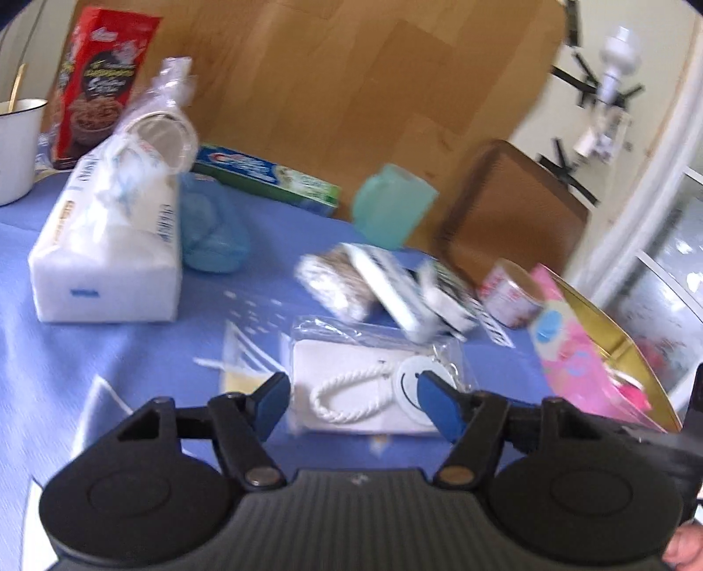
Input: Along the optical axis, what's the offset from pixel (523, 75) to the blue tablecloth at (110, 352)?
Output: approximately -0.261 meters
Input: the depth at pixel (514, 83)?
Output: approximately 0.402 meters
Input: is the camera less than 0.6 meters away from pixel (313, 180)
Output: yep
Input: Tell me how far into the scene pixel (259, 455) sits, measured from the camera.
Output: approximately 0.065 meters
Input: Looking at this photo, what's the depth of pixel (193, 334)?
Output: approximately 0.172 meters
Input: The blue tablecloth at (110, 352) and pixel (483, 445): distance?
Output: approximately 0.170 meters
